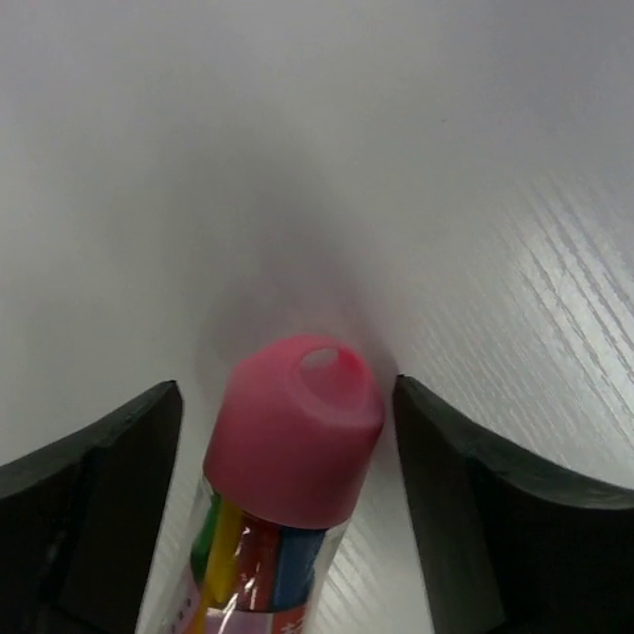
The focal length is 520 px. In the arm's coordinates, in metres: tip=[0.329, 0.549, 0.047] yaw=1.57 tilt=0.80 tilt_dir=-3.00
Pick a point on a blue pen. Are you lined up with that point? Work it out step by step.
Blue pen: pixel (300, 544)
Going straight down, the gripper lands at: (286, 388)
Gap right in the picture ≈ 0.008 m
Gap up in the picture ≈ -0.032 m
Picture right, in the arm's axes = (cos(yaw), sin(yaw)) = (cos(1.57), sin(1.57)) = (0.001, 1.000)
Picture up, in the arm's axes = (-sin(yaw), cos(yaw)) = (-1.000, 0.001)
Move = gap right × picture right + gap up × picture up = 0.008 × (0.001, 1.000) + (-0.032) × (-1.000, 0.001) = (0.032, 0.008) m
New position = tip + move = (0.329, 0.549) + (0.032, 0.008) = (0.361, 0.557) m
Distance to move = √(0.032² + 0.008²) = 0.033 m
Lined up (within 0.02 m)? 0.033 ≥ 0.02, so no
